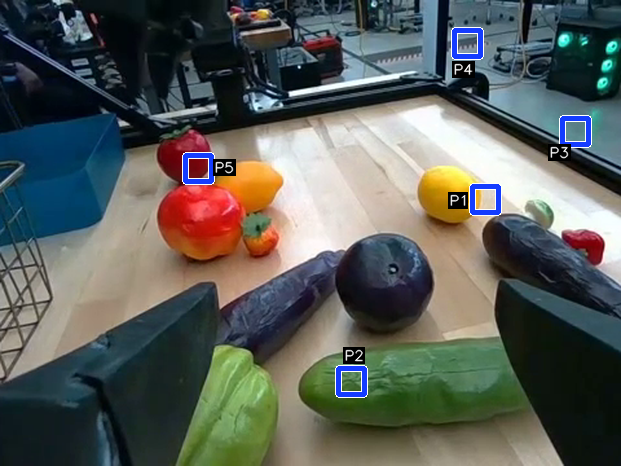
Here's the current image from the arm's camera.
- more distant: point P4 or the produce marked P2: Point P4.
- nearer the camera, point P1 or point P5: Point P1.
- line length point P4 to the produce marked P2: 373.2 cm.
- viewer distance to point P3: 182.1 cm.
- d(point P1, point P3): 175.3 cm.
